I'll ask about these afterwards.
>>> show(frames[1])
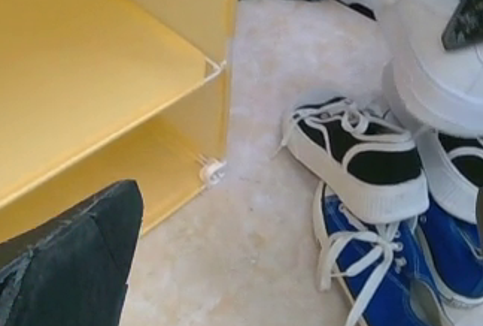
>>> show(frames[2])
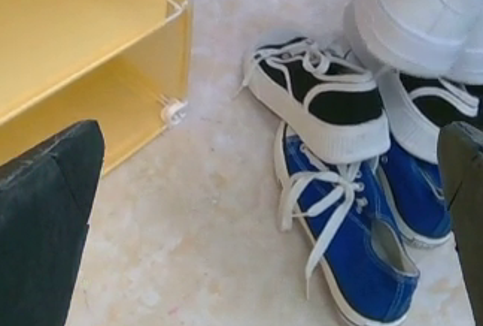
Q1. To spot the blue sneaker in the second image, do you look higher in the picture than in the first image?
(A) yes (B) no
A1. A

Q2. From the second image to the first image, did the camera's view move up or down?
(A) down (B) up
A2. B

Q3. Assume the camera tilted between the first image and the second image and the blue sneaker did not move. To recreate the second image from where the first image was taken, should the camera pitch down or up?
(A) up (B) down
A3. B

